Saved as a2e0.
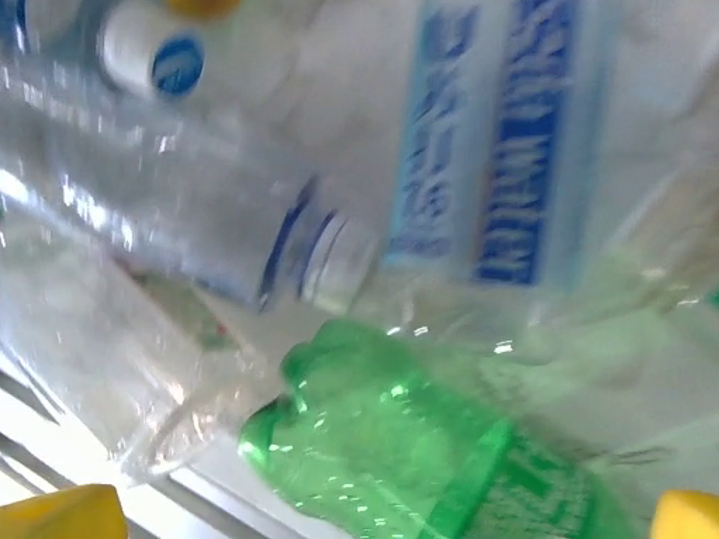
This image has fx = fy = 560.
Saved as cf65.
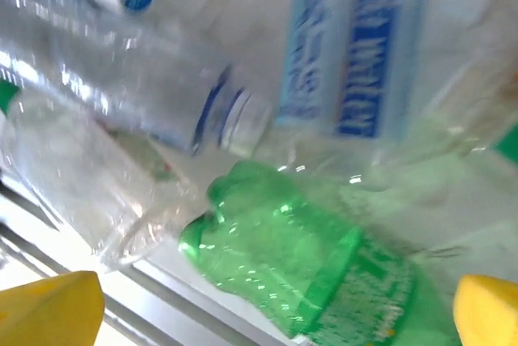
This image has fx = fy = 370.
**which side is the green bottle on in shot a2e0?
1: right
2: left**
1

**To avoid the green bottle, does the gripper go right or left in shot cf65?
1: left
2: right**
1

